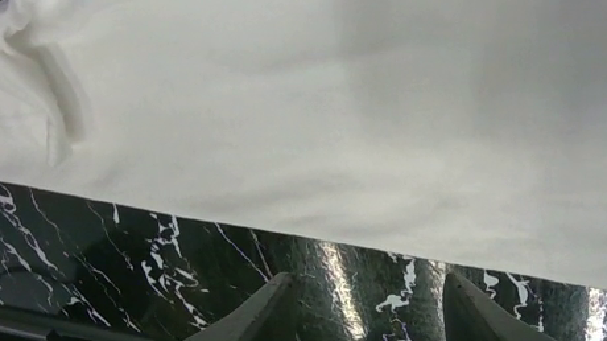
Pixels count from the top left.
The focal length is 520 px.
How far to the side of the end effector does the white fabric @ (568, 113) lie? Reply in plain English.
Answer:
Taken left-right from the claw, the white fabric @ (568, 113) is located 6.8 cm to the right.
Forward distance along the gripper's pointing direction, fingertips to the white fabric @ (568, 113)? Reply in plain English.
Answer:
The forward distance from the fingertips along the gripper's axis to the white fabric @ (568, 113) is 5.9 cm.
